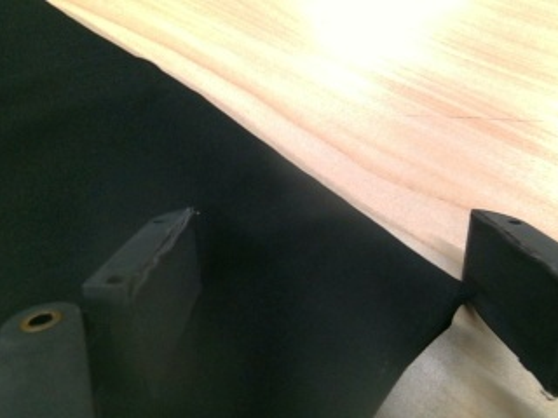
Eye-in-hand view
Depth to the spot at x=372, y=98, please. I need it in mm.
Roughly 148 millimetres from the viewpoint.
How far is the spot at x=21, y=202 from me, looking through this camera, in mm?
Close to 136 millimetres.
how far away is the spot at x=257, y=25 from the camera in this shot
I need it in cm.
Estimated at 17.7 centimetres.
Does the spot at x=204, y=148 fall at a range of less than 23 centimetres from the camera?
Yes.
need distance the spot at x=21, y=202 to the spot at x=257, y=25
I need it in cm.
Close to 12.2 centimetres.
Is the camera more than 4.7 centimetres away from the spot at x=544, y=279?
Yes.
